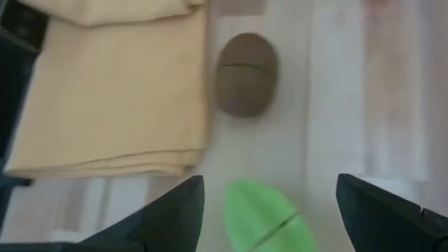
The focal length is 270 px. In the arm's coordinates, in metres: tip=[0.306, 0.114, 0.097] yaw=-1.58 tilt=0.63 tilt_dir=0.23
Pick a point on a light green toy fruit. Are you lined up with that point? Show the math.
Light green toy fruit: pixel (273, 242)
Spot straight below the gripper: (282, 195)
Offset right in the image ≈ -0.006 m
Offset up in the image ≈ -0.030 m
Image right, in the arm's axes = (cos(yaw), sin(yaw)) = (cos(-1.58), sin(-1.58)) = (-0.009, -1.000)
Image up, in the arm's axes = (-sin(yaw), cos(yaw)) = (1.000, -0.009)
Move = offset right * image right + offset up * image up = -0.006 * (-0.009, -1.000) + (-0.030) * (1.000, -0.009) = (-0.030, 0.006) m
Goal = tip + move = (0.306, 0.114) + (-0.030, 0.006) = (0.276, 0.120) m
Length of the move = sqrt((-0.030)^2 + 0.006^2) = 0.031 m
Lined up (within 0.02 m)? 0.031 >= 0.02, so no
